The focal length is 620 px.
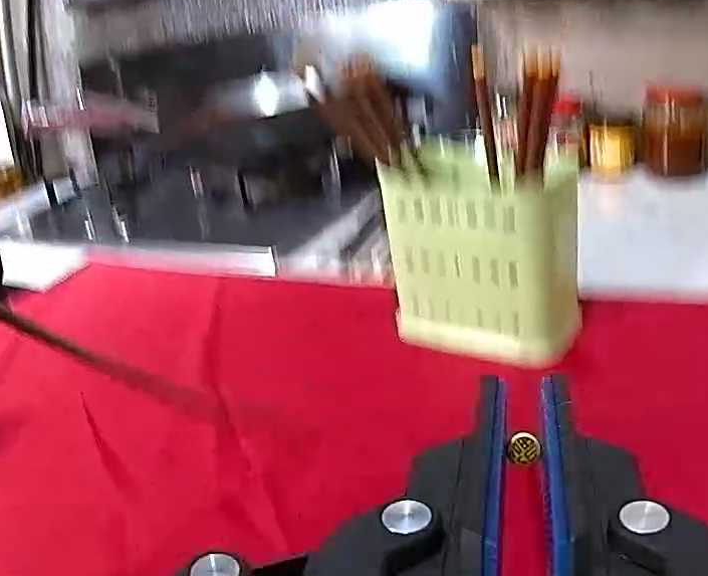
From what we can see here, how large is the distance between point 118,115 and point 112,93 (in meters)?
0.631

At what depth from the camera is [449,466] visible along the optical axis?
93 millimetres

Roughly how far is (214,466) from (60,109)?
1.807ft

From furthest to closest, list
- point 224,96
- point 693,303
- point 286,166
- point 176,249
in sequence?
point 224,96 → point 286,166 → point 176,249 → point 693,303

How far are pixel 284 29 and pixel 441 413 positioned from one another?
83.6 centimetres

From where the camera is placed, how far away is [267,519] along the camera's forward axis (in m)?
0.340

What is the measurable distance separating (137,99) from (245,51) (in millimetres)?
321

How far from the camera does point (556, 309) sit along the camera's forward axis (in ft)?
1.429

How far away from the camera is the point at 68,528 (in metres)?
0.348

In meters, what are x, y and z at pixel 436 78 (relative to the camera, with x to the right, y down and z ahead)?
(0.122, -0.330, 0.937)

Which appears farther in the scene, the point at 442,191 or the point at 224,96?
the point at 224,96

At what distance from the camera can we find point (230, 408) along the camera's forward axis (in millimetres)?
445

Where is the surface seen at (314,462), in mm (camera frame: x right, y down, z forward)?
(-28, 109, 380)

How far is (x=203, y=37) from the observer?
1.105 meters

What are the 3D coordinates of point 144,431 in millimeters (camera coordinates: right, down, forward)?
(-160, 105, 435)

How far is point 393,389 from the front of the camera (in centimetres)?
43.8

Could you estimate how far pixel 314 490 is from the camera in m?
0.356

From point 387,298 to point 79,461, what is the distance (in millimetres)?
308

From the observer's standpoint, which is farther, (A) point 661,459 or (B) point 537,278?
(B) point 537,278

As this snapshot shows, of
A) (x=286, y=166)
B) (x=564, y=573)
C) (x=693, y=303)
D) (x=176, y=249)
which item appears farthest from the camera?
(x=286, y=166)

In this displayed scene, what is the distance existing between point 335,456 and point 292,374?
0.108 meters

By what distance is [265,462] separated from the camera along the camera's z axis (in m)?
0.385
